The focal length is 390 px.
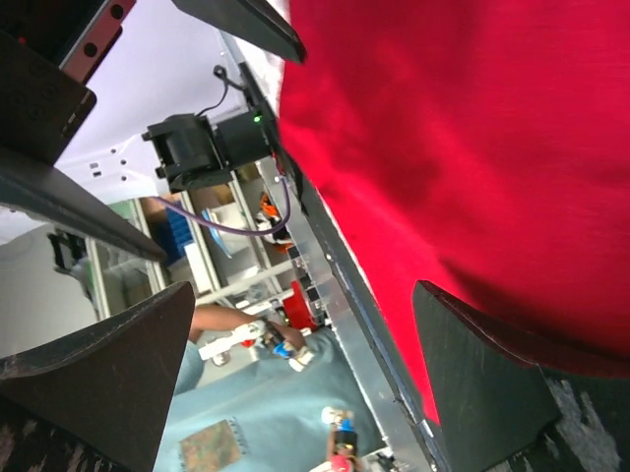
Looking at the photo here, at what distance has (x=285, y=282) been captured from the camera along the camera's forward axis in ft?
7.840

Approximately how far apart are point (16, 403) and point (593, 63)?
114mm

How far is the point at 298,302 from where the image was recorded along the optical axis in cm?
117.9

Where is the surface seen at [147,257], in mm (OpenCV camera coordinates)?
(-58, 7, 131)

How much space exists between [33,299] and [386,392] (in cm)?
273.8

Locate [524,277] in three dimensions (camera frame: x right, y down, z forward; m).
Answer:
(0.061, 0.012, 0.113)

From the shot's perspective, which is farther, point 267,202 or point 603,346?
point 267,202

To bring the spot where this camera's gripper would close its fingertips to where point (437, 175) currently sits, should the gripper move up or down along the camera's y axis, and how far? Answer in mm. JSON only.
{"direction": "up", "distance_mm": 42}

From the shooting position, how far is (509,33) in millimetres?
83

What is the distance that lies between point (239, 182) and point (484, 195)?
8.671 feet

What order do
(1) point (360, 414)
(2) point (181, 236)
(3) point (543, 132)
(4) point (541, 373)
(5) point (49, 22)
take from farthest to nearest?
1. (2) point (181, 236)
2. (1) point (360, 414)
3. (5) point (49, 22)
4. (3) point (543, 132)
5. (4) point (541, 373)

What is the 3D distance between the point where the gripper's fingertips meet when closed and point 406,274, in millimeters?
80

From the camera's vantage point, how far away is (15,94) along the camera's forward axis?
14.4 centimetres

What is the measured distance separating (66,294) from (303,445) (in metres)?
2.147

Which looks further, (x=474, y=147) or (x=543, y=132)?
(x=474, y=147)

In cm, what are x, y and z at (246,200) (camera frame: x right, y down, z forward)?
(-47.2, -25.2, 257.1)

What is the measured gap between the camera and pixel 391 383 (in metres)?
0.418

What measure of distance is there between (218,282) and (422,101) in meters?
2.274

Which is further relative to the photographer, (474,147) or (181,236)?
(181,236)

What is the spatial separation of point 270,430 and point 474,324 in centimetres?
106.4

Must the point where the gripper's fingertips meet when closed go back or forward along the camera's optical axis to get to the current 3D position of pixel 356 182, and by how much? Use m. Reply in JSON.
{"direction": "forward", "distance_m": 0.065}

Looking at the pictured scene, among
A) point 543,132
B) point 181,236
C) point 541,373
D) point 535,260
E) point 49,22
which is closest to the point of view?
point 541,373

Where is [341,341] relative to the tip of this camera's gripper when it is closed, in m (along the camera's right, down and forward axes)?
(0.057, 0.207, 0.697)

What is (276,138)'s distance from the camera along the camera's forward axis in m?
0.467

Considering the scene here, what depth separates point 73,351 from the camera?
0.267 feet

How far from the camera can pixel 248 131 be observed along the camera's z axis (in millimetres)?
483

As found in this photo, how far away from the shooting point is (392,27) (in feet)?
0.414
